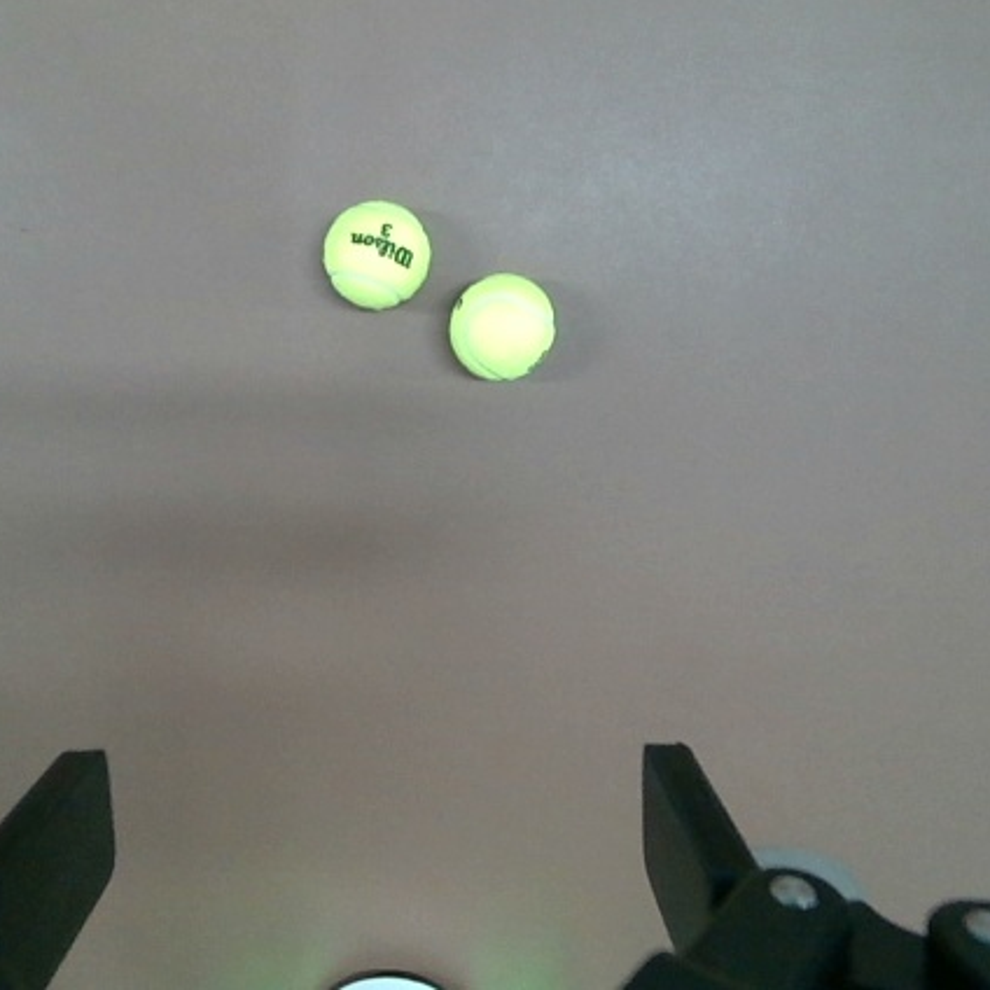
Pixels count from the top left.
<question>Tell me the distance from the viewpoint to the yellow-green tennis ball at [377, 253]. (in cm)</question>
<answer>55.6 cm.</answer>
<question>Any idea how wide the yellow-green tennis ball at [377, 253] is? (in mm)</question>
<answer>66 mm.</answer>
